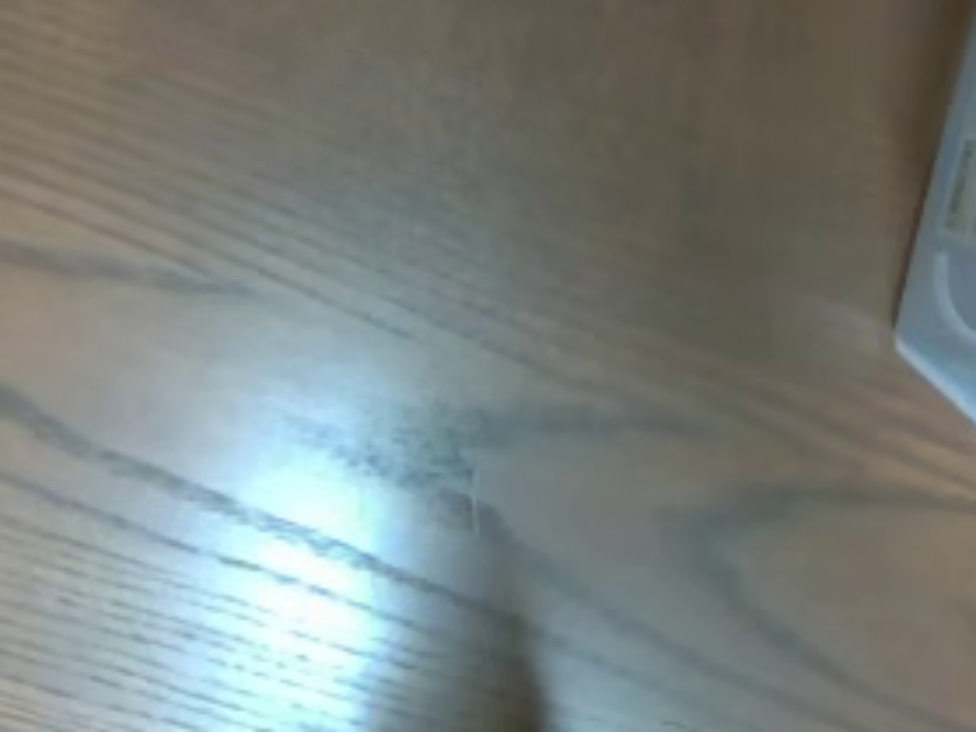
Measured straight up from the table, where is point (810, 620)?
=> It's 0.0cm up.
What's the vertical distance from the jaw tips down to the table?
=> The tips are 26.3cm up.
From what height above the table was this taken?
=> It's 35.3cm up.
